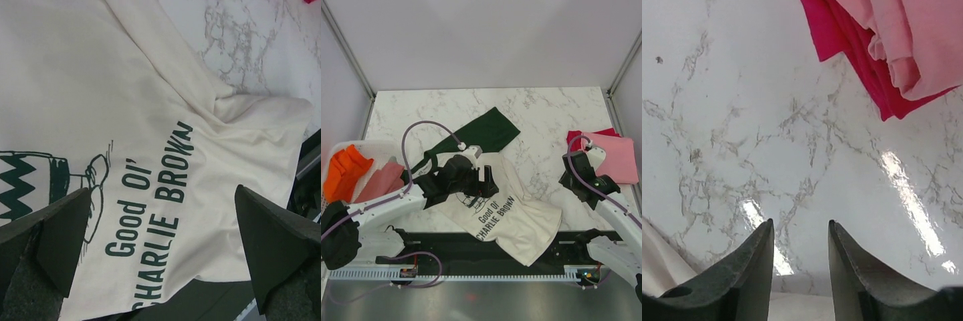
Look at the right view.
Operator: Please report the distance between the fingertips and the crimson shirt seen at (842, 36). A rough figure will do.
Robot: 14 cm
